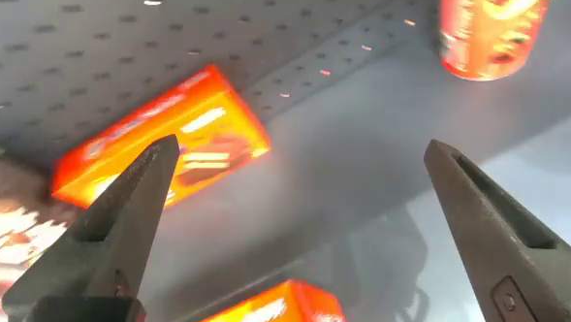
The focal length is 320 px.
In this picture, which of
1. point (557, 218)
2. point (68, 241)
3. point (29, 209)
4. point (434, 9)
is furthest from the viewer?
point (434, 9)

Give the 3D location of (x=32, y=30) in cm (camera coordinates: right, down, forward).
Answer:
(-17.0, -8.8, 20.8)

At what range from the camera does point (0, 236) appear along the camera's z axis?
0.25 meters

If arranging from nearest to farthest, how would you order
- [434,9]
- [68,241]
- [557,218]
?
[68,241] → [557,218] → [434,9]

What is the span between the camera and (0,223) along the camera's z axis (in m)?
0.25

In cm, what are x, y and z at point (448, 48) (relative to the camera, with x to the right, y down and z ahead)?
(14.5, -10.0, 28.6)

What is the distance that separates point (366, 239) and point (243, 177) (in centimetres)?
13.5

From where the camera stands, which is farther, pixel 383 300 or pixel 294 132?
pixel 294 132

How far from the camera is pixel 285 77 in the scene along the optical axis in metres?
0.32

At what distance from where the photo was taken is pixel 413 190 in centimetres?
26.4

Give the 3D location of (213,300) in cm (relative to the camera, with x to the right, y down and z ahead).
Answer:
(-6.2, 12.1, 27.0)

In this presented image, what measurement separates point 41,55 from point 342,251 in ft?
0.88

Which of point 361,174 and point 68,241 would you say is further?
point 361,174

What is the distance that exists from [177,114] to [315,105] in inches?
5.87

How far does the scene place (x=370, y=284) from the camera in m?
0.24

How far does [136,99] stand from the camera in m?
0.28

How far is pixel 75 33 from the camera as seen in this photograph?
0.722 ft

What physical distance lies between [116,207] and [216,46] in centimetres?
21.5

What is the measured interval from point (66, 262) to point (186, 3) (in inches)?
8.60

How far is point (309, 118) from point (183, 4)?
0.525ft

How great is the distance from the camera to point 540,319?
0.07 meters

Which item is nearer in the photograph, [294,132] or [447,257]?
[447,257]

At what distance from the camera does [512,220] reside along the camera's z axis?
86mm
